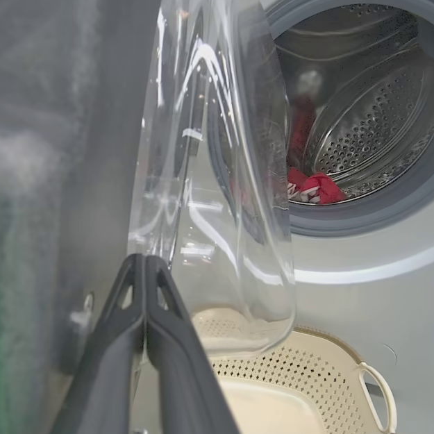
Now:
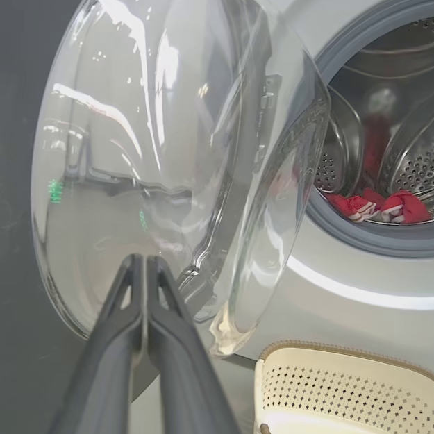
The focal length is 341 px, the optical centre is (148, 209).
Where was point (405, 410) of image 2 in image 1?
[316, 372]
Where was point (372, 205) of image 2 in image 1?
[292, 186]
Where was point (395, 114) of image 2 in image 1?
[320, 96]
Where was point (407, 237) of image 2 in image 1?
[323, 216]
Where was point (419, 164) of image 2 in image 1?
[340, 145]
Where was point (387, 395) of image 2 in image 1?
[300, 360]
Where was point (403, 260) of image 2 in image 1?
[318, 238]
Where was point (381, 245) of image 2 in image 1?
[299, 225]
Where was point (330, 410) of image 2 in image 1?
[253, 375]
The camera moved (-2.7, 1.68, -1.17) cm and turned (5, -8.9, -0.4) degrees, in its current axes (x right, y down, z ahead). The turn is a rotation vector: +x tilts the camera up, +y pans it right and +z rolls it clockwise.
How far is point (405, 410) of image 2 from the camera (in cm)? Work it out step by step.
Match in image 1: (316, 372)
Lens distortion: too large to triangulate
Estimated depth ~ 46.9 cm
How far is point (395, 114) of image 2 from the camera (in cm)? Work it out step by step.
Match in image 1: (320, 96)
Lens distortion: too large to triangulate
Estimated depth ~ 65.6 cm
